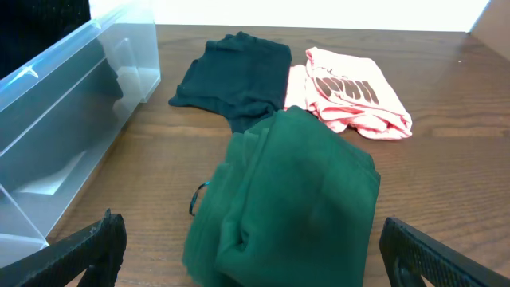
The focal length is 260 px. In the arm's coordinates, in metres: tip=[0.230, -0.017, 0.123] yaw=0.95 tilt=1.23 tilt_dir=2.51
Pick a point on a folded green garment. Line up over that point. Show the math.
Folded green garment: at (295, 191)
Going straight down, the gripper lands: below the image
Gap right in the image ~ 0.032 m
Gap up in the image ~ 0.066 m
Image right, in the arm's axes = (cos(yaw), sin(yaw)) = (cos(0.95), sin(0.95)) = (0.582, 0.813)
Image up, in the arm's axes = (-sin(yaw), cos(yaw)) = (-0.813, 0.582)
Move = gap right * image right + gap up * image up = 0.032 * (0.582, 0.813) + 0.066 * (-0.813, 0.582) = (-0.035, 0.064) m
Goal = tip + move = (0.230, -0.017) + (-0.035, 0.064) = (0.195, 0.047) m
Distance to move = sqrt((-0.035)**2 + 0.064**2) = 0.073 m
Lined up before moving (within 0.02 m)? 0.073 >= 0.02, so no
